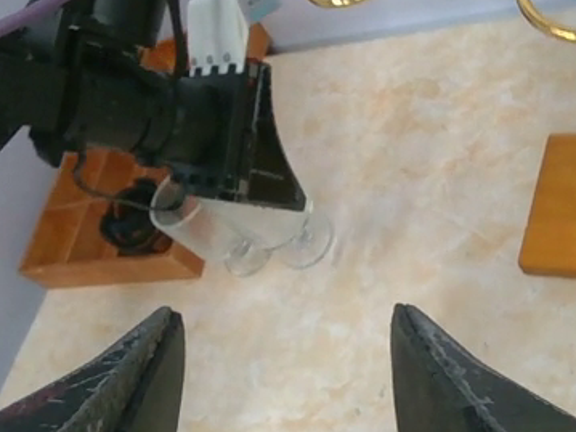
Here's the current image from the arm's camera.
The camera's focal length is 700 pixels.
What distance separates the point at (x=560, y=243) from the camera? Round it. Tell me briefly.
Answer:
Around 52 cm.
What distance separates the point at (x=227, y=358) from the camera? Round it. Tell me briefly.
Answer:
Around 66 cm.
What distance separates the point at (x=281, y=333) from the camera? Round it. Tell me briefly.
Answer:
Around 64 cm.
What distance separates the point at (x=159, y=126) from the camera? Round it. Tell me briefly.
Answer:
Around 44 cm.
What distance separates the point at (x=18, y=397) from the camera? Round it. Tell me briefly.
Answer:
Around 81 cm.
